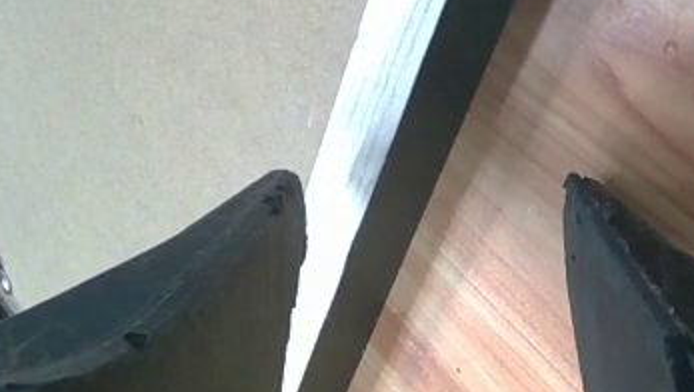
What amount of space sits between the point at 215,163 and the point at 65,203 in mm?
88

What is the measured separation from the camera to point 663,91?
12.9 cm

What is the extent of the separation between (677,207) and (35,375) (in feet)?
0.33

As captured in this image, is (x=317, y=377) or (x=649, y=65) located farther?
(x=317, y=377)

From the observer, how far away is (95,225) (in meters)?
0.27

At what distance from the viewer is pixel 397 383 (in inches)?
8.07

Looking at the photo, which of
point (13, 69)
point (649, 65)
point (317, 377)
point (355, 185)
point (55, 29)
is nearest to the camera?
point (649, 65)

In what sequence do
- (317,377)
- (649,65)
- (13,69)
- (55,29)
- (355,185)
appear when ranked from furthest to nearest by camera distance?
1. (13,69)
2. (55,29)
3. (317,377)
4. (355,185)
5. (649,65)

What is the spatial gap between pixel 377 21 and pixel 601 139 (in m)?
0.04

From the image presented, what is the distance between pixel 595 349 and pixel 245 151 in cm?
10.9

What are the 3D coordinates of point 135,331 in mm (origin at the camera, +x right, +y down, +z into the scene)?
(-19, 12, 86)

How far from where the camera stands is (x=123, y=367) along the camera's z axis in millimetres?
78

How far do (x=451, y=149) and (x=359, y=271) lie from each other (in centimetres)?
3.5

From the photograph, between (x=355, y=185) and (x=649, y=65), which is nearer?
(x=649, y=65)

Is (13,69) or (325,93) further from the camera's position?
(13,69)

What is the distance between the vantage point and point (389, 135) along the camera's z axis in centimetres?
15.7

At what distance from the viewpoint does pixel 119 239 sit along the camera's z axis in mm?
263

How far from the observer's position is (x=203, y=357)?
9.7 cm

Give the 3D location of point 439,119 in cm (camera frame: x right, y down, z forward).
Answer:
(1.7, -1.4, 15.9)

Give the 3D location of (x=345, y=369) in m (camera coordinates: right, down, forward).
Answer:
(0.001, 0.041, 0.213)

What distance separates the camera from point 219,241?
0.11m

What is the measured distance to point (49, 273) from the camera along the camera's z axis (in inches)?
12.09

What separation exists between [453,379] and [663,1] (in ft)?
0.32
